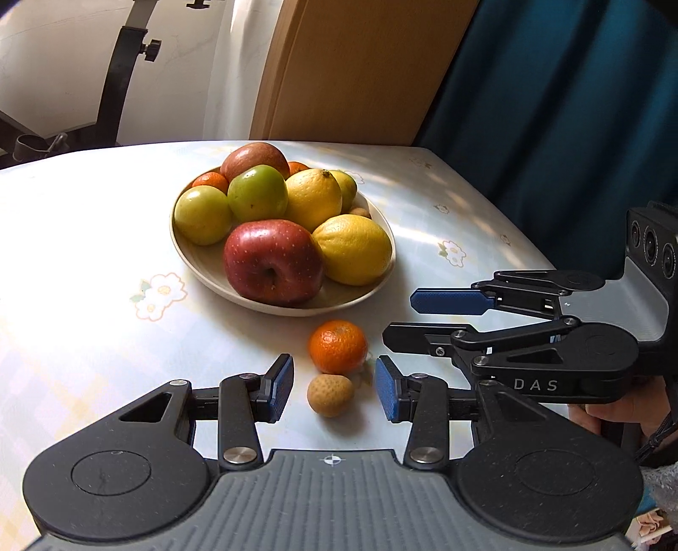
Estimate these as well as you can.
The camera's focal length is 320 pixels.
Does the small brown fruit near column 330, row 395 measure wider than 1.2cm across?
yes
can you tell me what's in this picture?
a plate of mixed fruit sits on a pale flowered tablecloth, with an orange mandarin and a small brown round fruit in front of it, and two black grippers with blue tips nearby.
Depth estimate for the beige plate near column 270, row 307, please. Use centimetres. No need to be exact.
~20cm
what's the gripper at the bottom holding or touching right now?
it doesn't seem to be holding anything, its jaws are open.
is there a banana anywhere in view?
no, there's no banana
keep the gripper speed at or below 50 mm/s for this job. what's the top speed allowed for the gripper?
50 mm/s
